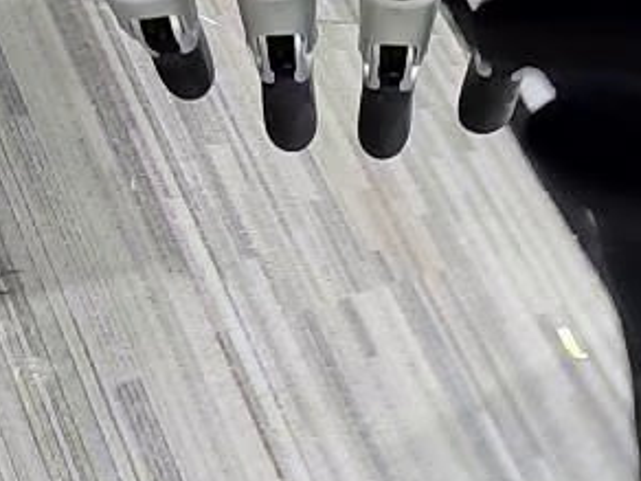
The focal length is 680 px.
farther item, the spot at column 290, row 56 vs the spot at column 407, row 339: The spot at column 407, row 339
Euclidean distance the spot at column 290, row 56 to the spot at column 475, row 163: 101.1 centimetres
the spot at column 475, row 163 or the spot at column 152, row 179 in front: The spot at column 152, row 179
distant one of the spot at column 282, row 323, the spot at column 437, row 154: The spot at column 437, row 154
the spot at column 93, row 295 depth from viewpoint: 70.2 centimetres
